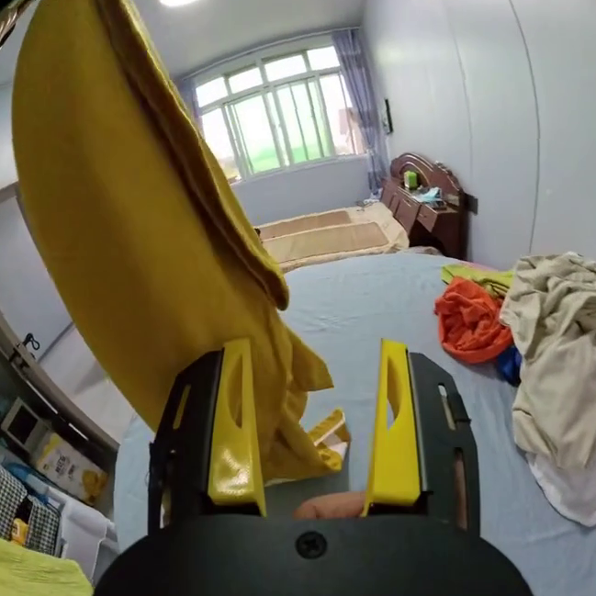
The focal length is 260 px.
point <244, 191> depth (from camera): 3547mm.
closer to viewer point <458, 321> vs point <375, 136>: Point <458, 321>.
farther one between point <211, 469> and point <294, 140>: Point <294, 140>.
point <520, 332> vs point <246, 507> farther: Point <520, 332>.
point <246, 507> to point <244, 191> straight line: 3912mm.
